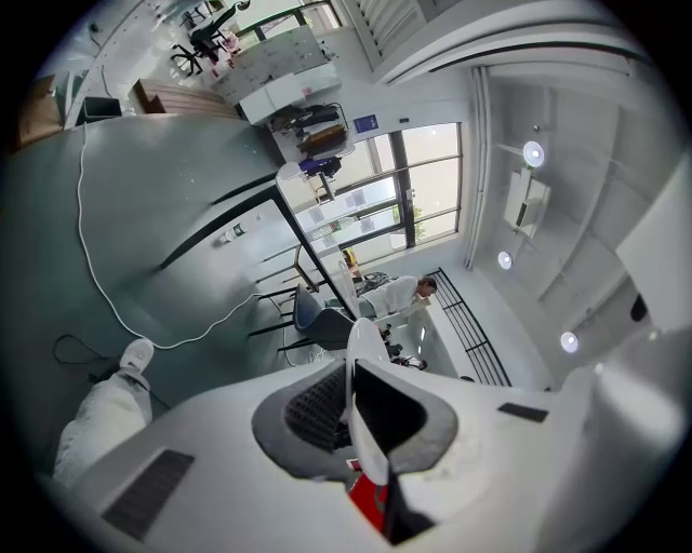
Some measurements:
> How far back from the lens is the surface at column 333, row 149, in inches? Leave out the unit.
103.6
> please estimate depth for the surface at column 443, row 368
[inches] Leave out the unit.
170.7
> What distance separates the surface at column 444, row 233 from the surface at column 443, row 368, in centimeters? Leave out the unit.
451.0
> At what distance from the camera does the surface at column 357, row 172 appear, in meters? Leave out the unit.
3.533
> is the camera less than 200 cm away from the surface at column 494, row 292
no
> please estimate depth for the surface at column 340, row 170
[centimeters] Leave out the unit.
341.9
